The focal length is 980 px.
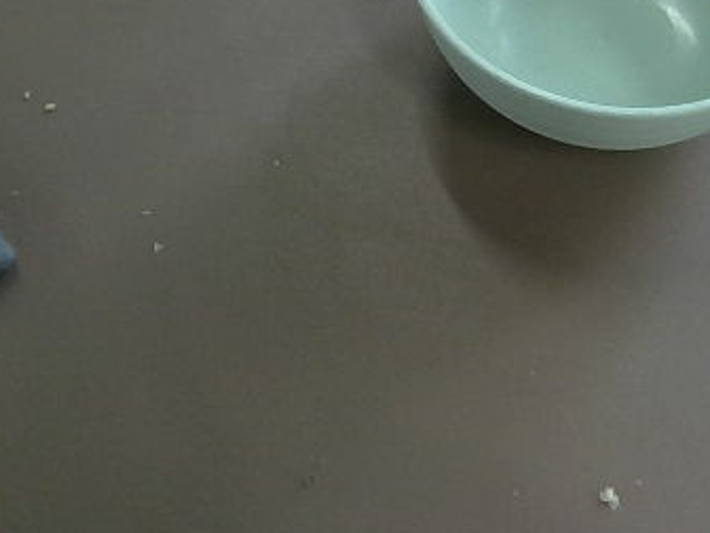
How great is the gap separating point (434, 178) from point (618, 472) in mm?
109

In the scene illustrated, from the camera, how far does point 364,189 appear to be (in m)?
0.323

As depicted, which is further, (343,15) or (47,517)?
(343,15)

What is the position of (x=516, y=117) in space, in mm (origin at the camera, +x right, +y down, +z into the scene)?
(48, -45, 290)

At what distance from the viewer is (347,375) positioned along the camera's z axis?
299mm

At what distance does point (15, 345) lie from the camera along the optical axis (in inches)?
12.32

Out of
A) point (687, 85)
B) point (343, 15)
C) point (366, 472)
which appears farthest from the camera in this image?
point (343, 15)

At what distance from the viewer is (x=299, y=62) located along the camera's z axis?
1.133ft

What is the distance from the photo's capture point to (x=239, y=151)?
1.092 feet

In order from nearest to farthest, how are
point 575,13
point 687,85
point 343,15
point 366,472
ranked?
1. point 366,472
2. point 687,85
3. point 575,13
4. point 343,15

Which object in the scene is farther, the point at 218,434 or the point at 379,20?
the point at 379,20

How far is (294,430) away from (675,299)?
122mm

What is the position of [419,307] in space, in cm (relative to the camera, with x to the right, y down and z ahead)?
(2.0, 1.3, 30.5)

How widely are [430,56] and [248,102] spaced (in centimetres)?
6.5

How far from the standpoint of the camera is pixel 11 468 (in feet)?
0.979

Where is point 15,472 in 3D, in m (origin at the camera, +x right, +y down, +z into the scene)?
(-0.094, 0.057, 0.298)

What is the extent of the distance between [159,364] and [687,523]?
0.160 metres

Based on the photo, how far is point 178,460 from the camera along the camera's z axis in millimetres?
294

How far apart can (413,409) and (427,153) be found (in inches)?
3.40

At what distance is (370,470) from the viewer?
0.287 metres

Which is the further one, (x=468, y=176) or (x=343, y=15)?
(x=343, y=15)

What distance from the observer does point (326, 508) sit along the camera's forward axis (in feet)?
0.932

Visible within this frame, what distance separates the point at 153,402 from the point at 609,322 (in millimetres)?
138
